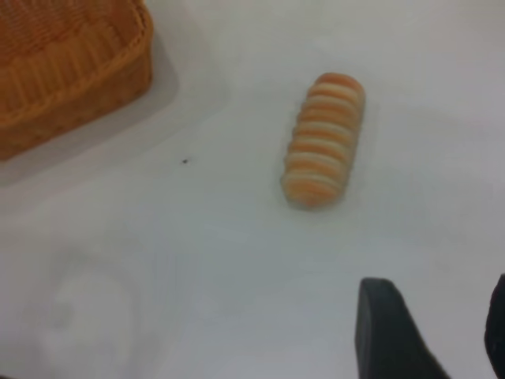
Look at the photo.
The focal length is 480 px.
Question: Is the width of the bread above 50 millimeters?
Answer: yes

Question: Can you tell how far the bread is from the camera?
Answer: 453 millimeters

